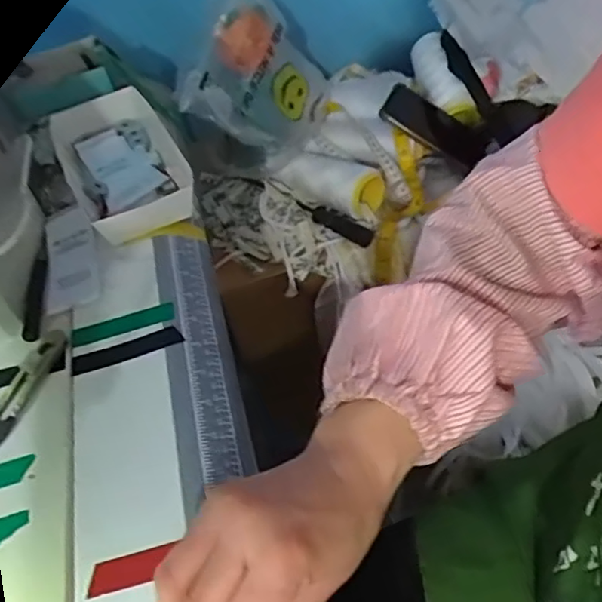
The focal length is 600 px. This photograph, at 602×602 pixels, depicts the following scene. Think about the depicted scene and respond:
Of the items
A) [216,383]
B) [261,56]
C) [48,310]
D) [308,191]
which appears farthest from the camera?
[308,191]

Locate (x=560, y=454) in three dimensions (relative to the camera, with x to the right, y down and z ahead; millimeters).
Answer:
(215, 127, 499)

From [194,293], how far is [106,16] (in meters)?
0.477

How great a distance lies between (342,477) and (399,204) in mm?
501

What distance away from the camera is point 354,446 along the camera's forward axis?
322mm

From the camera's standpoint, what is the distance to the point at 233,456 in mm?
375

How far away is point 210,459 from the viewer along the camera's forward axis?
1.206 feet

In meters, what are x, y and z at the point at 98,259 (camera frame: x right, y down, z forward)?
(-0.166, -0.034, 0.493)

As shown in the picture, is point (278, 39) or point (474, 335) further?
point (278, 39)

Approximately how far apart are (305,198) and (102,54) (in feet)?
0.936

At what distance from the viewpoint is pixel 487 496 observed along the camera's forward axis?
19.05 inches

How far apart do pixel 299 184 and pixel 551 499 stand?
0.474 m

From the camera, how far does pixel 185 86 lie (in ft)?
2.264

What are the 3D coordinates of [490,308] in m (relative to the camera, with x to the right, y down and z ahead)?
(0.105, 0.004, 0.333)

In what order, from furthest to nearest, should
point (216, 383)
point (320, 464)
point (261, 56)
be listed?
point (261, 56), point (216, 383), point (320, 464)

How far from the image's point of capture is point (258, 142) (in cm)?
71.4

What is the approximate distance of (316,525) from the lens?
273mm

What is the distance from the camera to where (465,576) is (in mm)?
451

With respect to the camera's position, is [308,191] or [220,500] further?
[308,191]

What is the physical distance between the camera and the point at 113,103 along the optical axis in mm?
593

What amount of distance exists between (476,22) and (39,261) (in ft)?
1.886

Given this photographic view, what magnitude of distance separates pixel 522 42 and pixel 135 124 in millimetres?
453

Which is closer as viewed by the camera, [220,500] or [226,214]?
[220,500]
